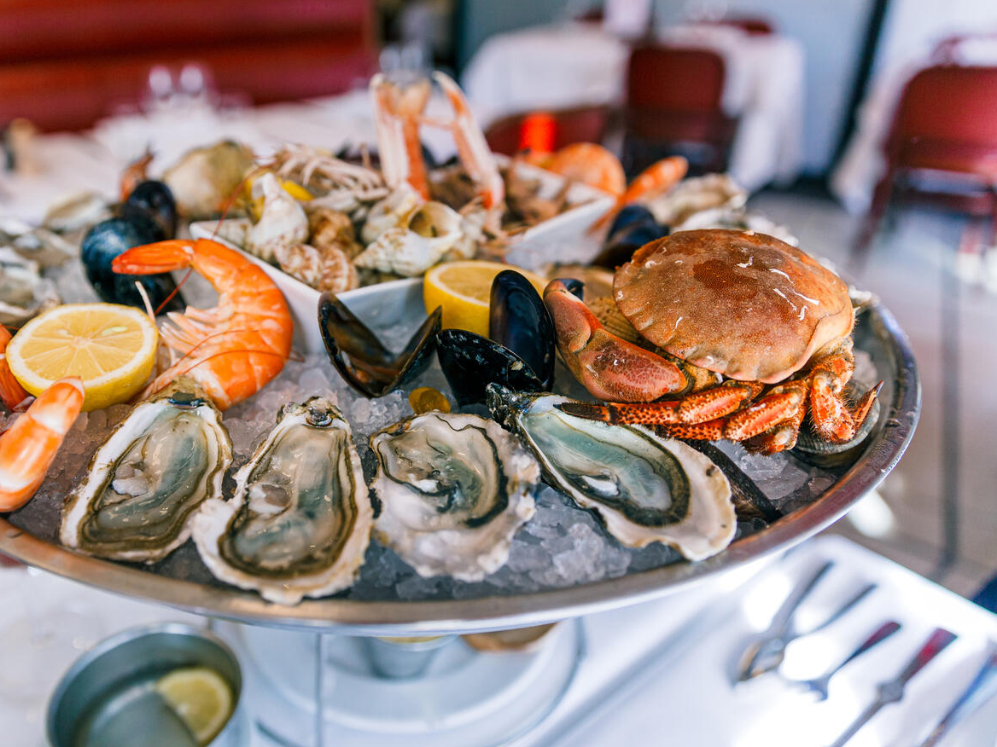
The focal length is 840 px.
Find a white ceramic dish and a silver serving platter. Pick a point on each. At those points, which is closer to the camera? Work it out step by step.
White ceramic dish: pixel (410, 290), depth ≈ 38.8 cm
Silver serving platter: pixel (469, 610), depth ≈ 24.5 cm
Depths: 24.5 < 38.8
Answer: silver serving platter
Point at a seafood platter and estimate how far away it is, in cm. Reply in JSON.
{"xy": [384, 385], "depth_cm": 32.9}
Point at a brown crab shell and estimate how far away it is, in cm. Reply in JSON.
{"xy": [734, 303], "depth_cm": 32.3}
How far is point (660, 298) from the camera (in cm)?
33.7
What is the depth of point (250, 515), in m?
0.279
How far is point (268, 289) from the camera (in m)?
0.373
